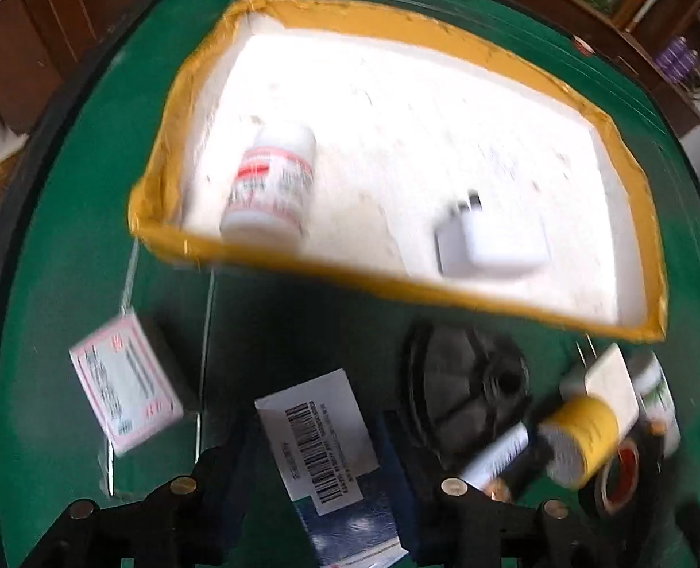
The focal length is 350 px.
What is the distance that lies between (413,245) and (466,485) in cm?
12.5

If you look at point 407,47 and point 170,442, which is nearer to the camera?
point 170,442

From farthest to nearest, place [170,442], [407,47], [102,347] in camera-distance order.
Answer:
[407,47] → [170,442] → [102,347]

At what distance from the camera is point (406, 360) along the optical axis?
162 millimetres

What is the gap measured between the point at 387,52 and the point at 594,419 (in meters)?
0.257

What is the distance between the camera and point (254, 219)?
5.14 inches

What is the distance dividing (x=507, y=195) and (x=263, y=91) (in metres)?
0.162

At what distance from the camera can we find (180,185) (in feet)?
0.467

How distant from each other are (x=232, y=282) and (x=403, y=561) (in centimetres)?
15.8

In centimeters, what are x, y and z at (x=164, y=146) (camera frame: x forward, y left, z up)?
(12.9, 7.7, 6.2)

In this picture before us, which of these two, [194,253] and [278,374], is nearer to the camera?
[194,253]

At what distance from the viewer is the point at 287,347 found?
154mm

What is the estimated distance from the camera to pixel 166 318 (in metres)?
0.147

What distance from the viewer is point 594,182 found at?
0.222m

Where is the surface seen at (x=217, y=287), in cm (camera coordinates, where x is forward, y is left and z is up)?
(15.7, 6.2, -0.1)

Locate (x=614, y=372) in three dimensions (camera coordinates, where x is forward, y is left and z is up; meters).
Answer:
(0.160, -0.158, -0.045)

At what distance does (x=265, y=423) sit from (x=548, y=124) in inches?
11.11

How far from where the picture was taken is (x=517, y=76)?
0.685 feet

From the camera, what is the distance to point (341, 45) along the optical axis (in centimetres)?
20.7

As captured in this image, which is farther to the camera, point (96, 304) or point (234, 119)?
point (234, 119)

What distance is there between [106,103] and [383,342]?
248 mm

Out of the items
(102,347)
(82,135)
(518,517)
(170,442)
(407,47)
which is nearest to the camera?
(518,517)

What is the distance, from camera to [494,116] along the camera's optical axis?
0.710 ft
